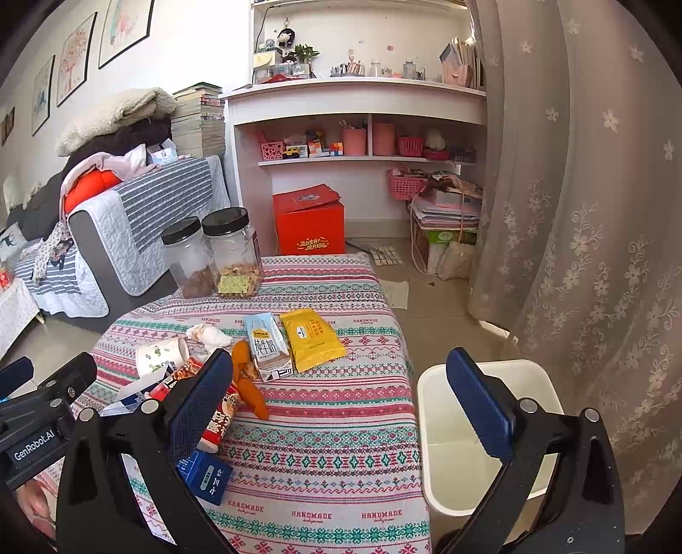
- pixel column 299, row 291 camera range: 52.2 cm.
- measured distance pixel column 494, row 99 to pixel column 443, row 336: 74.9 cm.
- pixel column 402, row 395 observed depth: 31.5 cm.
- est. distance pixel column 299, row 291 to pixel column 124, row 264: 52.2 cm.
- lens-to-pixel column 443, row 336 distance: 75.7 cm.
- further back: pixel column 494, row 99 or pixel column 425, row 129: Pixel column 425, row 129.
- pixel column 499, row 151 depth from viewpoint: 59.4 cm.
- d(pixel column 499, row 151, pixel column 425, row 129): 49.3 cm.
